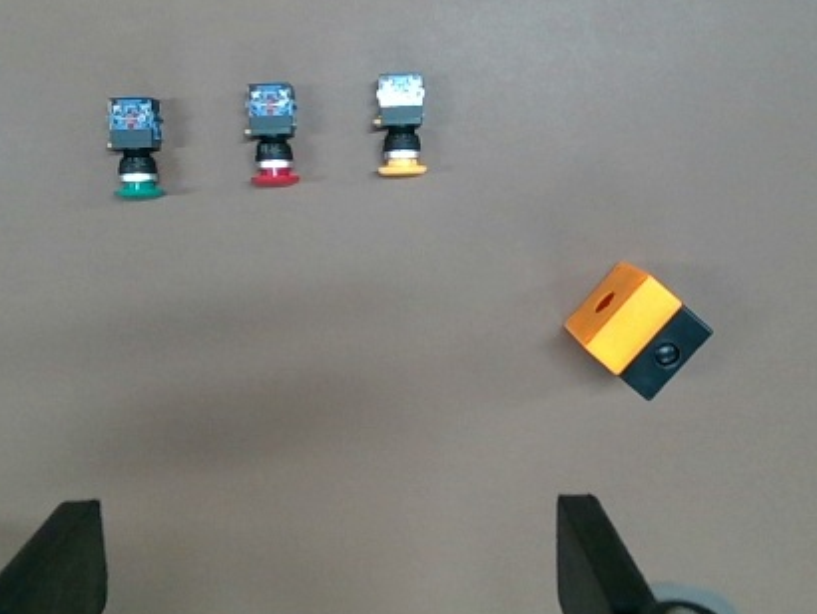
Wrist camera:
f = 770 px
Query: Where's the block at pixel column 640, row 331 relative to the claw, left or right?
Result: Right
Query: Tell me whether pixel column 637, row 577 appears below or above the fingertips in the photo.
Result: Below
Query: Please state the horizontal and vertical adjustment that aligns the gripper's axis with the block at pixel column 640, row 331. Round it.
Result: Right 20 cm and down 6 cm
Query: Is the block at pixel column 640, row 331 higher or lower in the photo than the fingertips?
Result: Higher
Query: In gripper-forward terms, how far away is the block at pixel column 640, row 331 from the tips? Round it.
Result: 39 cm
